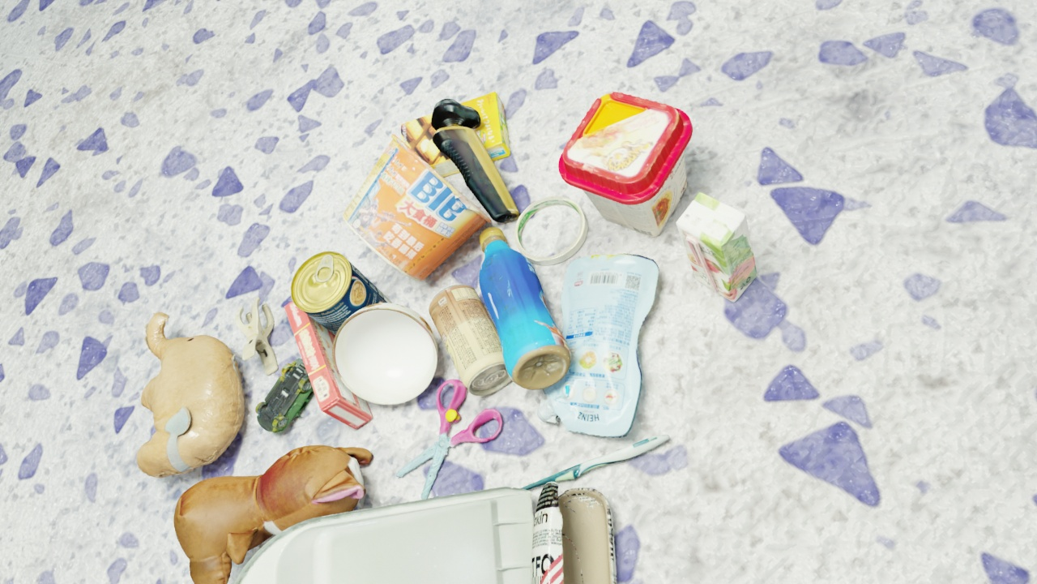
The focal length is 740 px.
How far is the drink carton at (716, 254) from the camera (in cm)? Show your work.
Opposite edges: (699, 192), (736, 300)
True size across the view ≈ 11.0 cm
Size in pixels = sqrt((736 - 699)^2 + (300 - 192)^2) = 114 px
Distance from the camera = focal length * true size / size in pixels = 740 * 11.0 / 114 = 71.4 cm
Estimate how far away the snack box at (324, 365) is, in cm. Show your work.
Opposite edges: (290, 302), (355, 428)
True size across the view ≈ 16.3 cm
Size in pixels = sqrt((355 - 290)^2 + (428 - 302)^2) = 142 px
Distance from the camera = focal length * true size / size in pixels = 740 * 16.3 / 142 = 84.9 cm
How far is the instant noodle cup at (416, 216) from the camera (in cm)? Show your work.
Opposite edges: (367, 175), (453, 253)
True size across the view ≈ 13.4 cm
Size in pixels = sqrt((453 - 367)^2 + (253 - 175)^2) = 116 px
Distance from the camera = focal length * true size / size in pixels = 740 * 13.4 / 116 = 85.5 cm
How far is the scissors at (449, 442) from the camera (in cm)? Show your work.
Opposite edges: (499, 411), (420, 497)
True size across the view ≈ 12.3 cm
Size in pixels = sqrt((499 - 420)^2 + (497 - 411)^2) = 117 px
Distance from the camera = focal length * true size / size in pixels = 740 * 12.3 / 117 = 77.8 cm
